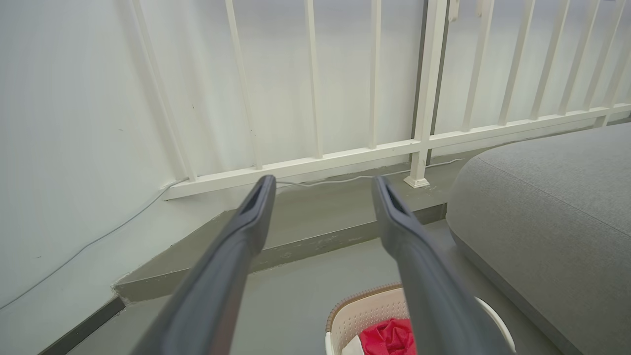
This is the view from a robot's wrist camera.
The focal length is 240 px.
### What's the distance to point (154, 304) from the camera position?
Looks like 628 millimetres.

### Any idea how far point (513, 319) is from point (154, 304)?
884 millimetres or so.

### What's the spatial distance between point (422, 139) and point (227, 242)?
Just about 893 millimetres.

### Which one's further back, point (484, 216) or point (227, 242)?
point (484, 216)

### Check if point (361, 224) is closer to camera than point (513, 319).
no

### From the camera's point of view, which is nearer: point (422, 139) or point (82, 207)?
It looks like point (82, 207) is nearer.

